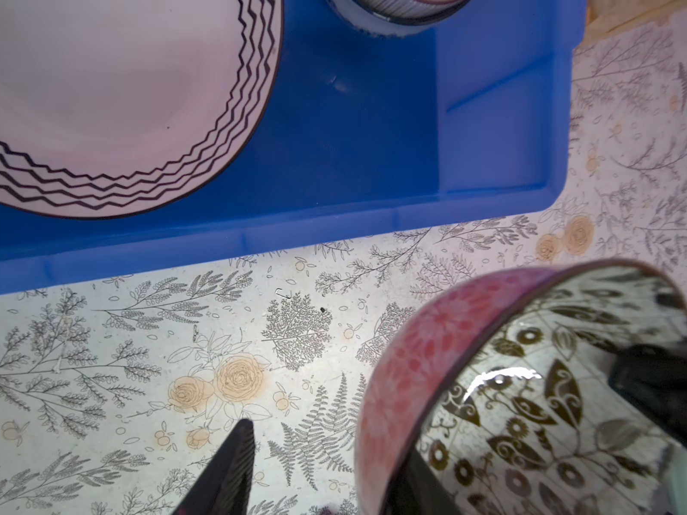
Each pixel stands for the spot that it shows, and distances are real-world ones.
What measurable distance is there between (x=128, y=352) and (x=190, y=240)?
147 millimetres

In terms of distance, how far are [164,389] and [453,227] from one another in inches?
10.91

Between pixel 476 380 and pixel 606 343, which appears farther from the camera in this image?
pixel 476 380

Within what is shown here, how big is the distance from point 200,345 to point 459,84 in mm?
269

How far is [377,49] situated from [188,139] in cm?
15.4

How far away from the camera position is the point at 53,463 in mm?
192

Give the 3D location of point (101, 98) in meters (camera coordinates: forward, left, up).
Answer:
(0.161, 0.142, 0.088)

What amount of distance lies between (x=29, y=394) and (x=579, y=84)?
519 mm

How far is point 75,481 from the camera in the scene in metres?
0.198

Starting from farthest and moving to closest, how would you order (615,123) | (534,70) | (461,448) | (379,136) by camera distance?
1. (615,123)
2. (379,136)
3. (534,70)
4. (461,448)

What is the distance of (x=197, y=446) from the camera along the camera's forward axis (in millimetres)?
225

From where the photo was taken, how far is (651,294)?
87 millimetres

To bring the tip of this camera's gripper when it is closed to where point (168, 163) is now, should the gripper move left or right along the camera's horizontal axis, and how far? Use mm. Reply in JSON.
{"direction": "left", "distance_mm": 96}

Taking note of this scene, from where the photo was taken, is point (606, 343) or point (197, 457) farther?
point (197, 457)

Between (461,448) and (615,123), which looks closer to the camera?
(461,448)

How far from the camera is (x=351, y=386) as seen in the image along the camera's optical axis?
0.862 ft

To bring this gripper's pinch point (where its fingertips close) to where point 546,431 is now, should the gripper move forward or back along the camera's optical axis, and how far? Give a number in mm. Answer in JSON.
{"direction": "forward", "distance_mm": 36}

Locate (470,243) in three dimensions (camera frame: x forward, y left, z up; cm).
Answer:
(28.4, -11.8, 1.2)

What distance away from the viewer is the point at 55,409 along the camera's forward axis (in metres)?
0.188

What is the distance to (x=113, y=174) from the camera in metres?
0.158

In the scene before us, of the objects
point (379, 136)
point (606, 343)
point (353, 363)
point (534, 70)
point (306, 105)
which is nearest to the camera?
point (606, 343)

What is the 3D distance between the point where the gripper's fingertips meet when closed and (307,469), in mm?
213

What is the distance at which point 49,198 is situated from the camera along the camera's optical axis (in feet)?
0.448

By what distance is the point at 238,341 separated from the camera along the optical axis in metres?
0.225

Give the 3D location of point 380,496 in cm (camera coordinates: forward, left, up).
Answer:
(6.6, -0.8, -5.2)

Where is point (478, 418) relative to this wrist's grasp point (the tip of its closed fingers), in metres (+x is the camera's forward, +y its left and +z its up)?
(0.042, -0.070, -0.014)

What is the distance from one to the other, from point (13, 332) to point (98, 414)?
0.079 m
